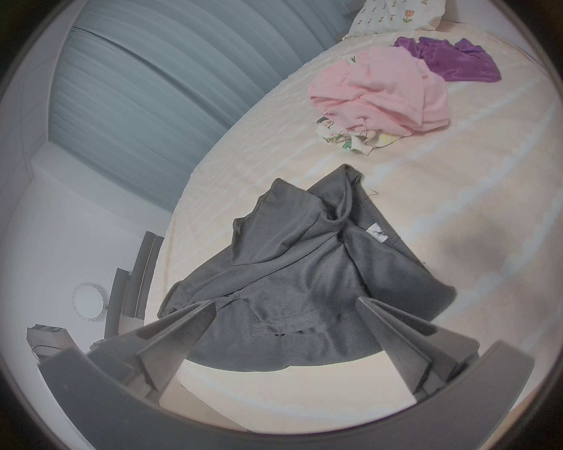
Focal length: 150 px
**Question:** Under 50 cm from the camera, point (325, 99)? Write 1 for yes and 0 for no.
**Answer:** 1

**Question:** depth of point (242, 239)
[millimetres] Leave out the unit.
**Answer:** 269

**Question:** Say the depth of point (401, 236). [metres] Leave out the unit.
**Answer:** 0.122

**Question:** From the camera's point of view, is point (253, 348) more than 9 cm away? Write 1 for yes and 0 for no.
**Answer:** 1

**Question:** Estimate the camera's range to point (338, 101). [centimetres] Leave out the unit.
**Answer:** 18.5

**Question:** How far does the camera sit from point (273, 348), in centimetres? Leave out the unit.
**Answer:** 14.7

